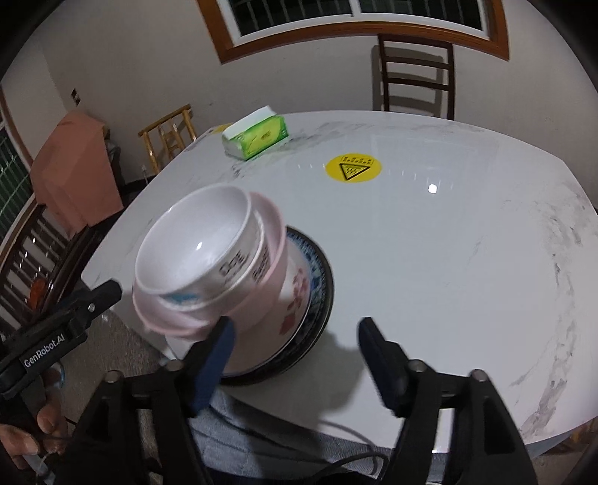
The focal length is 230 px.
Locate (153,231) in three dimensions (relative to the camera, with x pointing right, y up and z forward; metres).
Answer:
(-0.134, 0.025, 0.187)

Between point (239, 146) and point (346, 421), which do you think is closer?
point (346, 421)

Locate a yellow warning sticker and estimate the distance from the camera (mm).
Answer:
(353, 168), 366 mm

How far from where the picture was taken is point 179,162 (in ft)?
1.98

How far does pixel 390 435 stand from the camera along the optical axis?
0.463 ft

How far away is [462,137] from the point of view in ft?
1.24

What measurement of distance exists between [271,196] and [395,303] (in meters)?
0.25

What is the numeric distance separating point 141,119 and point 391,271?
81.44 inches

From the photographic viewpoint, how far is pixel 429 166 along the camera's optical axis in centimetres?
33.3

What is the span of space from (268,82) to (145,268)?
1255mm

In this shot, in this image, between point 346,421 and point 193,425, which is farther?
point 193,425

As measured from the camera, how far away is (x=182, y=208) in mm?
201

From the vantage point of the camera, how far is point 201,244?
21.1 cm

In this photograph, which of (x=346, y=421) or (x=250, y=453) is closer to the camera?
(x=346, y=421)

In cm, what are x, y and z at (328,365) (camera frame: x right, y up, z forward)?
(3.1, -10.0, 19.5)

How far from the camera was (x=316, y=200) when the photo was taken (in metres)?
0.33

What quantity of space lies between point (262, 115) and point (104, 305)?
1.623 feet

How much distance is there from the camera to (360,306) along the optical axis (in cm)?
22.3

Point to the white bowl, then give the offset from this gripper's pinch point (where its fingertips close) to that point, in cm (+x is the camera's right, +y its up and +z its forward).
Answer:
[197, 243], offset (-9.6, 5.1, 8.1)
